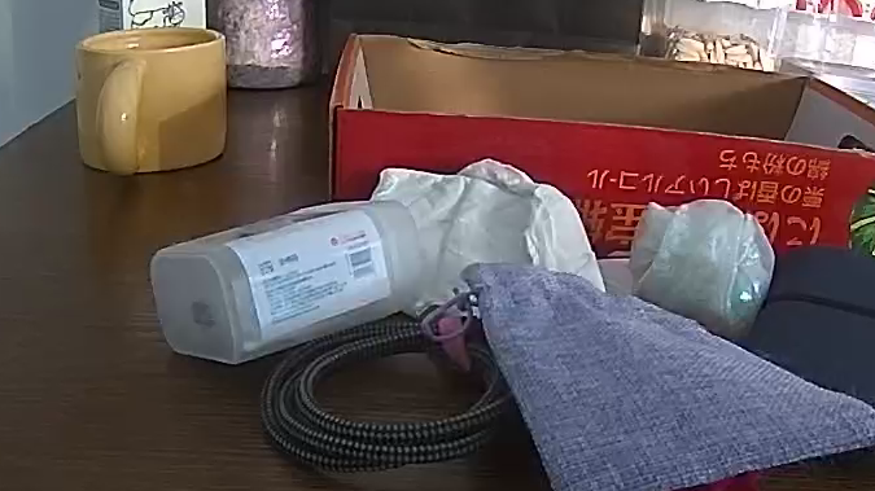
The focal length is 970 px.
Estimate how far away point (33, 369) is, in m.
0.345
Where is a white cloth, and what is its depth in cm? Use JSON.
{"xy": [482, 214], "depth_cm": 40.7}
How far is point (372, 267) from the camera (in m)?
0.346
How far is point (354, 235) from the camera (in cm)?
34.2
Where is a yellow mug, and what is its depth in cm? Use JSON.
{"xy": [151, 92], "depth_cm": 53.2}
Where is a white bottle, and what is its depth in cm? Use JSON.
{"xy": [252, 290], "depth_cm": 31.6}
